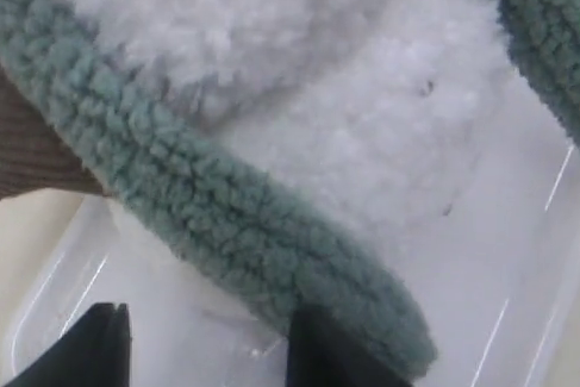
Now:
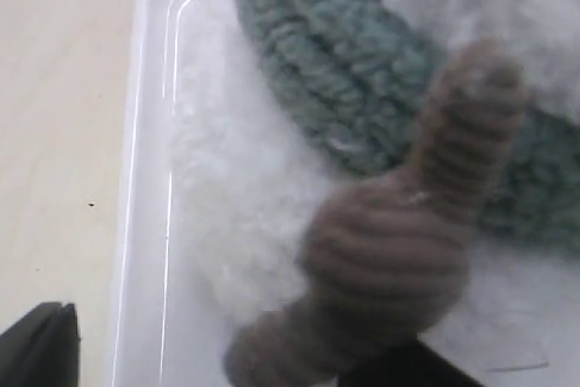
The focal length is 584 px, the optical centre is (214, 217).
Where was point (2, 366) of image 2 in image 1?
on the gripper
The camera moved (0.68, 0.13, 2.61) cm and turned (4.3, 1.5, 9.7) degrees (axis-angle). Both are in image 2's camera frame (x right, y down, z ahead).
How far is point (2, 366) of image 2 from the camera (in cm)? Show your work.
In image 1: it moves with the camera, so can't triangulate
Depth ≈ 8.8 cm
